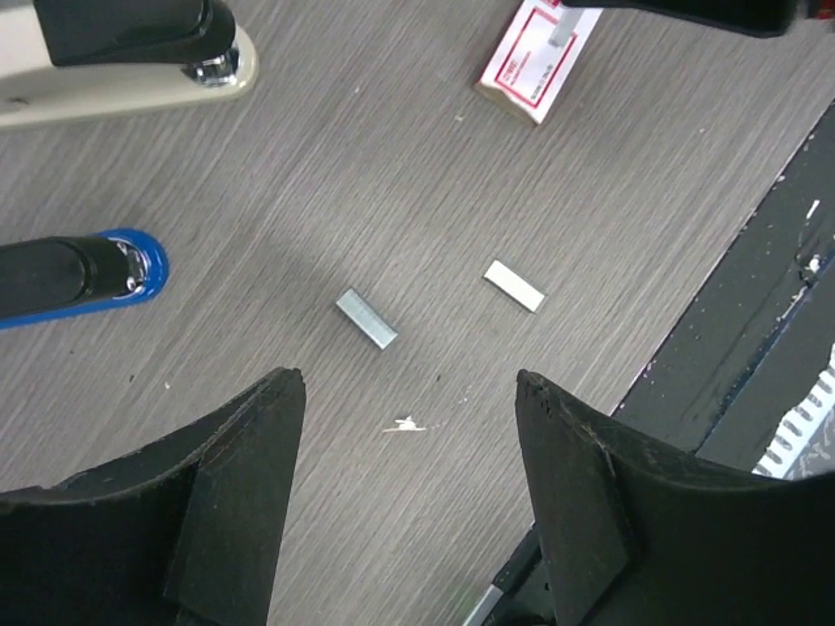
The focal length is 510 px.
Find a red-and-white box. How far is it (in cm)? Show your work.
Position in the image: (526, 72)
Edge pixels: (506, 33), (570, 69)
Apparent size = √((570 - 506)² + (69 - 33)²) = 73 px
Real size ≈ 3.8 cm
Depth = focal length × real size / apparent size = 510 × 3.8 / 73 = 26.5 cm
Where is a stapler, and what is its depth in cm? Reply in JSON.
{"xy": [80, 59], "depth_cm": 18.9}
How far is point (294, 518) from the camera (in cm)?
27.8
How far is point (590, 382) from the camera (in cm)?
29.9
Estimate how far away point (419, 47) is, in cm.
26.0
